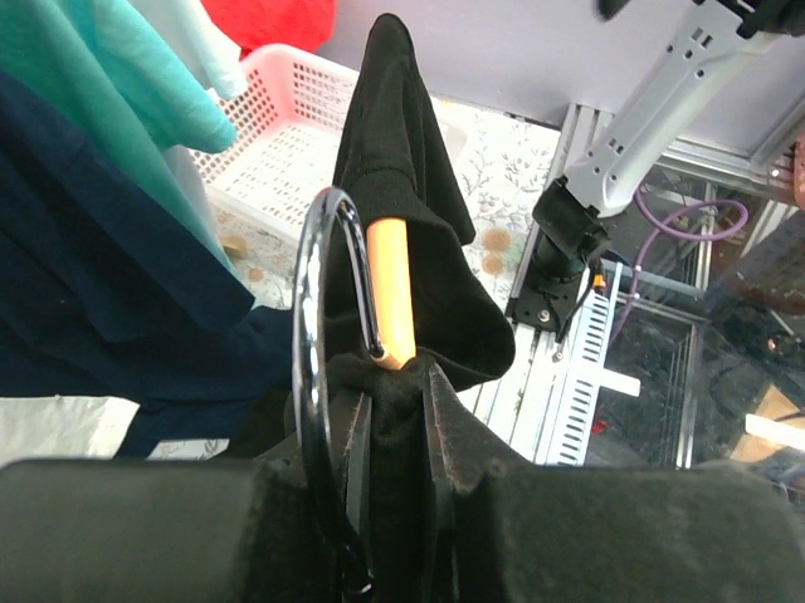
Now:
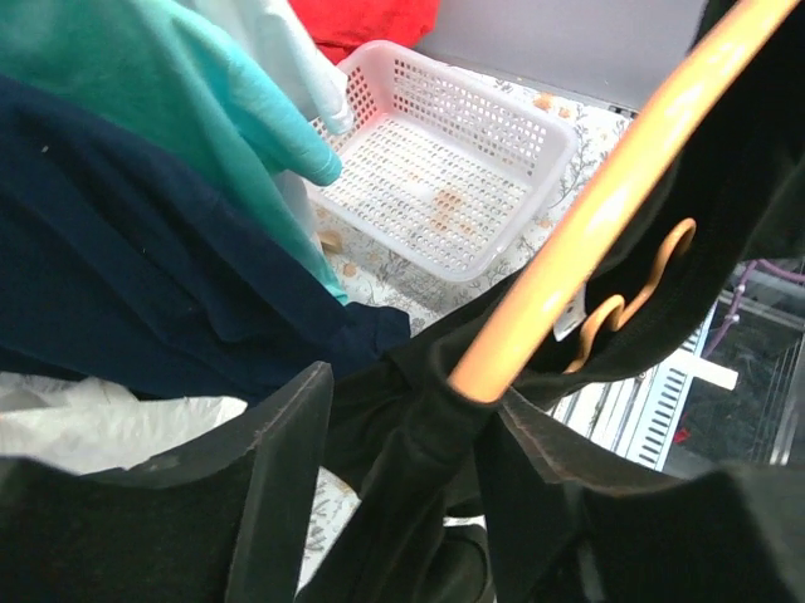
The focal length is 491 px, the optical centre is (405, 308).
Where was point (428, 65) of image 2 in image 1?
[328, 69]
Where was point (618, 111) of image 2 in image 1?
[512, 116]
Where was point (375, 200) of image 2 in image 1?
[280, 204]
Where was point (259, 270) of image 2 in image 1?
[142, 238]
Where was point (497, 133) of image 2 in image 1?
hidden
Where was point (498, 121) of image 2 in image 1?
hidden
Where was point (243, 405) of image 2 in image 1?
[131, 407]
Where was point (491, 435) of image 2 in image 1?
on the gripper
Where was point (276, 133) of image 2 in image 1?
[157, 86]
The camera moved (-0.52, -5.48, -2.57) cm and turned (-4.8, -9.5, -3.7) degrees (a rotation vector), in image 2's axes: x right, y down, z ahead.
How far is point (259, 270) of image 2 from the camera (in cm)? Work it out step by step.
In image 1: (142, 238)
Lens distortion: small
With the camera's turn undone = (142, 238) rotated by (4.8, 9.5, 3.7) degrees = (242, 188)
Parallax in y = 188 − 270 = -82 px
Pixels from centre = 188 − 308 = -120 px
Depth = (focal length × move down − pixels from centre × move ahead) / parallax = (491 × (-5.48) − (-120) × (-2.57)) / (-82) = (-2690.68 − 308.4) / (-82) = -2999.08 / (-82) = 36.6 cm
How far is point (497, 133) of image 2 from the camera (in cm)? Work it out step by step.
In image 1: hidden, so can't triangulate
Depth ≈ 68.5 cm
